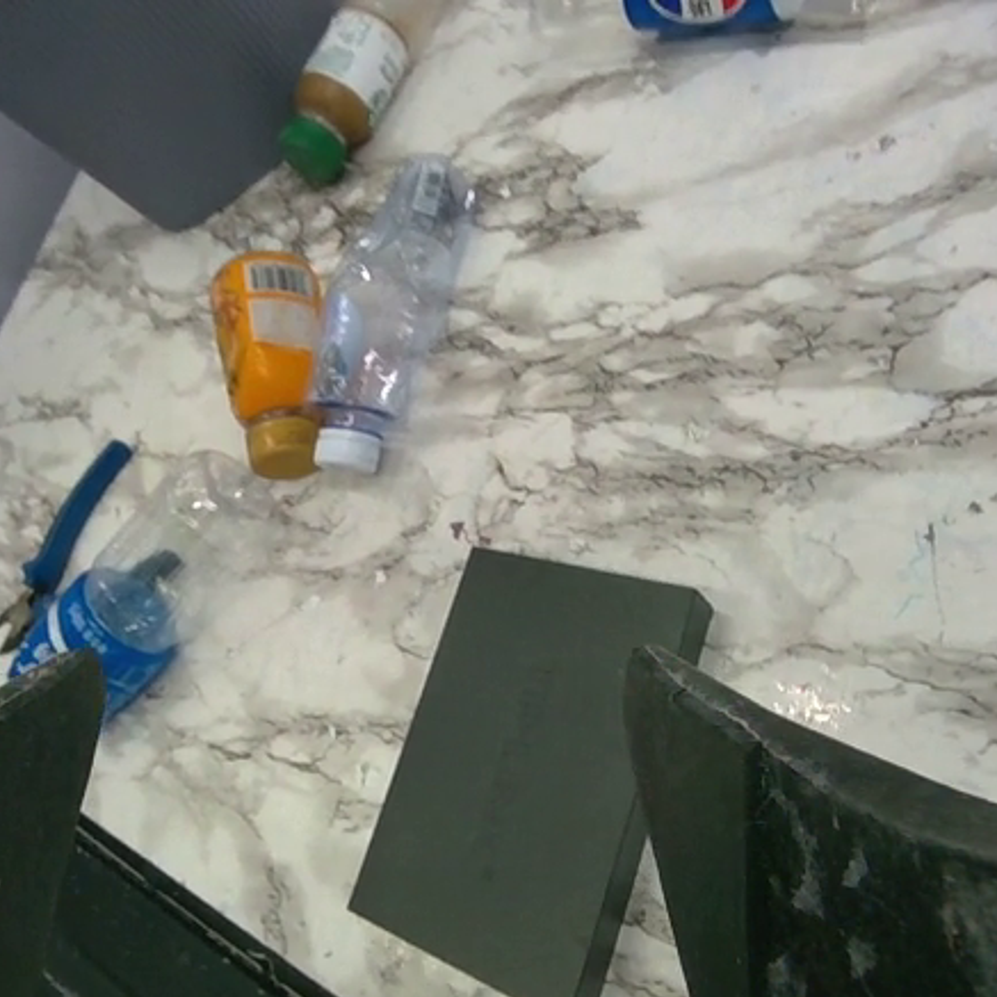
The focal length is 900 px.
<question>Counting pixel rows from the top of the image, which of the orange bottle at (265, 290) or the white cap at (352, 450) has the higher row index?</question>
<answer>The white cap</answer>
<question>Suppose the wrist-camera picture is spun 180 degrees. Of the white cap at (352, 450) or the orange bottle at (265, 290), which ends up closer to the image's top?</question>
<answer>The white cap</answer>
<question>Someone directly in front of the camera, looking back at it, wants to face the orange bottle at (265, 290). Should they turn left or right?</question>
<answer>Right</answer>
